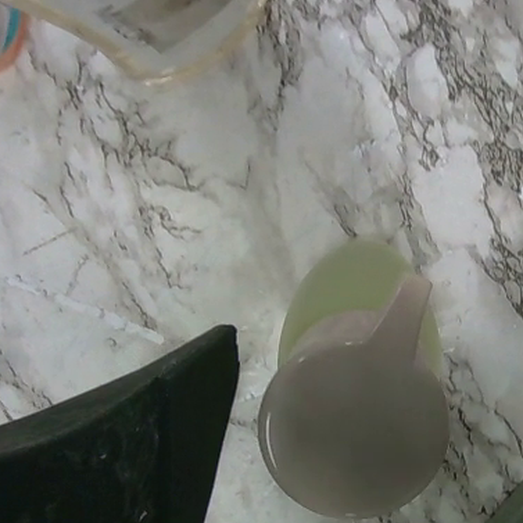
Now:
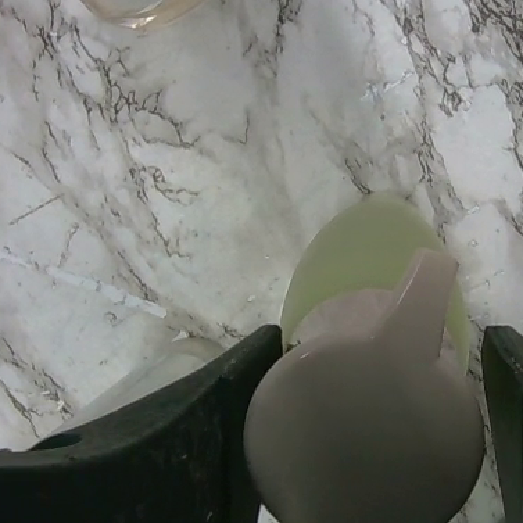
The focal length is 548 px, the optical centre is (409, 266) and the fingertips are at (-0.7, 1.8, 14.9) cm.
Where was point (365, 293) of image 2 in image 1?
[352, 313]
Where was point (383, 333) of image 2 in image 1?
[370, 337]
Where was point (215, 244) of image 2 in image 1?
[213, 278]
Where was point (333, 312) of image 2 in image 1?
[325, 326]
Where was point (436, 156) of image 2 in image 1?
[415, 204]
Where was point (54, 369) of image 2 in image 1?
[53, 392]
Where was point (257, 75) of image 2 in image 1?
[259, 130]
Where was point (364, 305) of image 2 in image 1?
[352, 320]
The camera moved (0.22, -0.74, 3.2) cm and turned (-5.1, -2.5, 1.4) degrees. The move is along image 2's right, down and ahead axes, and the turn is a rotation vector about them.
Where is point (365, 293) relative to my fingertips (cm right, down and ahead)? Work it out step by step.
Same point in image 1: (352, 313)
Lens distortion: small
With the camera's turn undone = (352, 313) rotated by (5.1, 2.5, -1.4) degrees = (377, 265)
Shift in y = 265 - 293 = -28 px
Pixels from centre = 265 - 266 = -1 px
Depth = (focal length × move down - pixels from centre × move ahead) / shift = (548 × (-0.74) - (-1) × 3.2) / (-28) = (-405.52 - (-3.2)) / (-28) = -402.32 / (-28) = 14.4 cm
Right of the camera = (x - centre x) × depth / focal length = (365 - 409) × 14.4 / 548 = -1.2 cm
Down from the camera = (y - centre y) × depth / focal length = (293 - 266) × 14.4 / 548 = 0.7 cm
Offset = (right, down, depth) - fingertips = (-1.2, 0.7, 14.4) - (-0.7, 1.8, 14.9) = (-0.5, -1.1, -0.5) cm
Between the fingers? maybe
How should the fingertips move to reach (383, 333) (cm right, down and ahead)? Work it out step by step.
Same point in image 1: (370, 337)
Lens distortion: small
With the camera's turn undone = (370, 337) rotated by (5.1, 2.5, -1.4) degrees = (395, 288)
Shift in y = 288 - 333 = -45 px
Pixels from centre = 288 - 266 = 22 px
Depth = (focal length × move down - pixels from centre × move ahead) / shift = (548 × (-0.74) - 22 × 3.2) / (-45) = (-405.52 - 70.4) / (-45) = -475.92 / (-45) = 10.6 cm
Right of the camera = (x - centre x) × depth / focal length = (383 - 409) × 10.6 / 548 = -0.5 cm
Down from the camera = (y - centre y) × depth / focal length = (333 - 266) × 10.6 / 548 = 1.3 cm
Offset = (right, down, depth) - fingertips = (-0.5, 1.3, 10.6) - (-0.7, 1.8, 14.9) = (0.2, -0.5, -4.3) cm
Between the fingers? no
